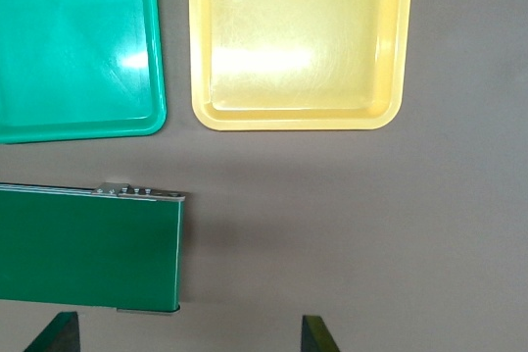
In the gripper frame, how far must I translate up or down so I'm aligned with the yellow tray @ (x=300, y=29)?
22.1 centimeters up
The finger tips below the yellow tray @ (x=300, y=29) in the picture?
yes
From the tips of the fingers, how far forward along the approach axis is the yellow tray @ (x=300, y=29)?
34.6 centimeters
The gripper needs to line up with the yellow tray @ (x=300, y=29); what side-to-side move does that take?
11.8 centimeters to the right
